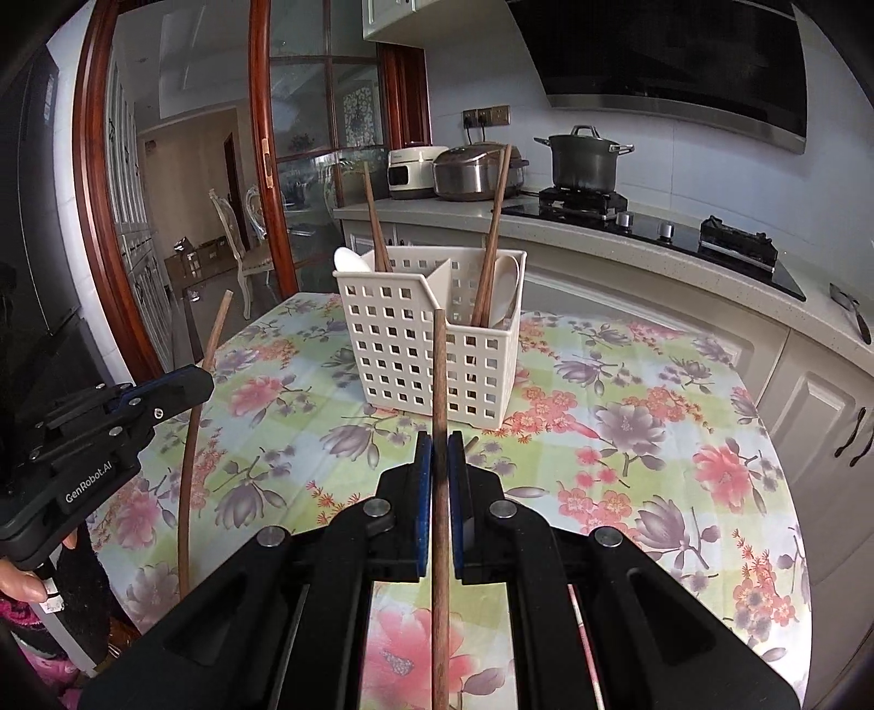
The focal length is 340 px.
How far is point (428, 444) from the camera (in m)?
0.11
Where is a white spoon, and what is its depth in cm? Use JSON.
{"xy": [505, 282], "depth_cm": 29.3}
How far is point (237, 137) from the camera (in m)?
3.62
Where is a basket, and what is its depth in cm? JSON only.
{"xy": [389, 309], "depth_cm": 27.4}
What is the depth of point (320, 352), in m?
0.45
